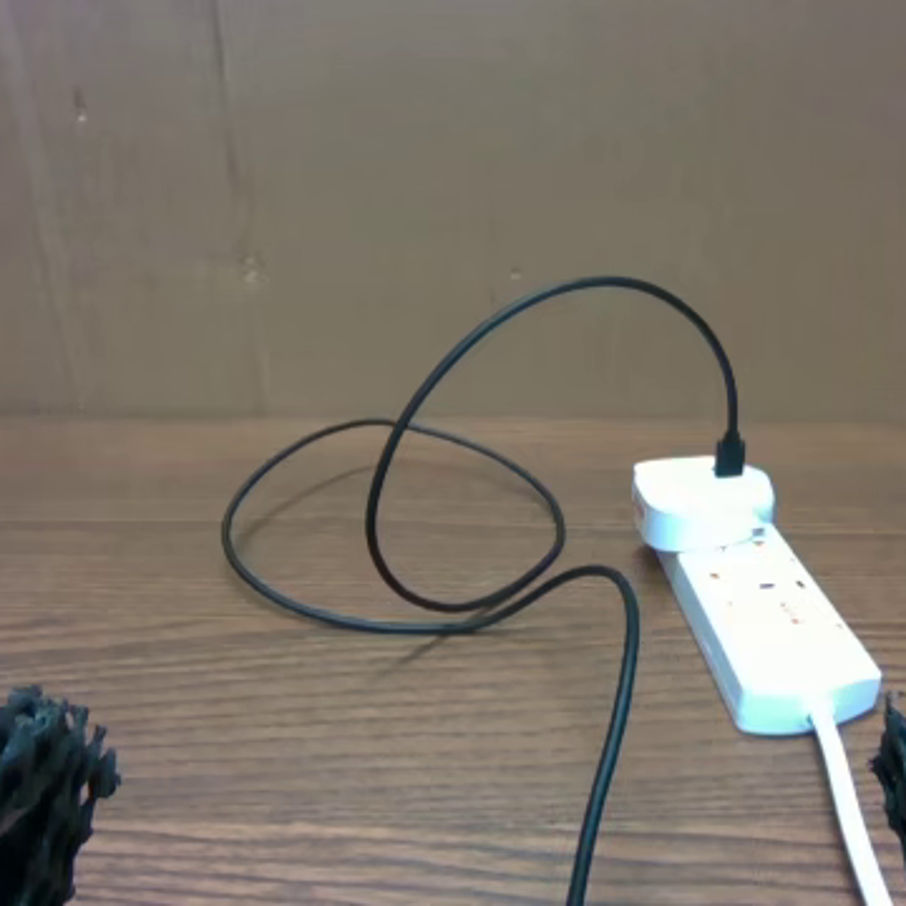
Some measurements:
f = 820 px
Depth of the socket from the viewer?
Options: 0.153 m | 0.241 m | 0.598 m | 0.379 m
0.379 m

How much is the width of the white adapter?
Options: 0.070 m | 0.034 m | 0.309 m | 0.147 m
0.070 m

